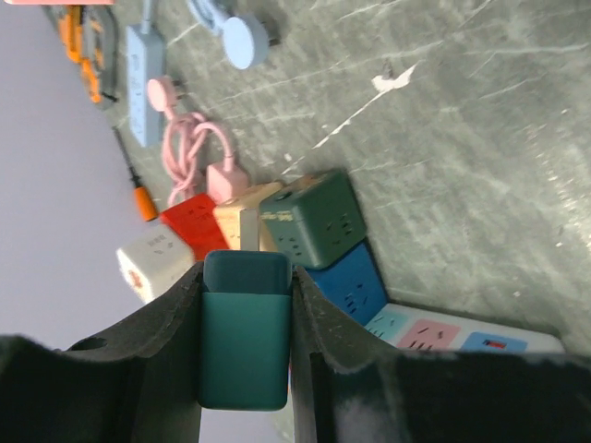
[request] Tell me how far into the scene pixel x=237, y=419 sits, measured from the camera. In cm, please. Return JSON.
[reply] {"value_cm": 71.9}
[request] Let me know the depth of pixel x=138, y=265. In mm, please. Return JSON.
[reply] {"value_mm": 379}
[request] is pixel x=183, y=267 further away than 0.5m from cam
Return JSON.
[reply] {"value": false}
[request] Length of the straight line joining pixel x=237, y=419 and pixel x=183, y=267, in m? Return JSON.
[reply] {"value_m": 0.447}
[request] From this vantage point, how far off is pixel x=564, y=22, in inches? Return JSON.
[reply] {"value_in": 7.0}
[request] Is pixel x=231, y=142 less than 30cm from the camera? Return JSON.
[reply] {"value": false}
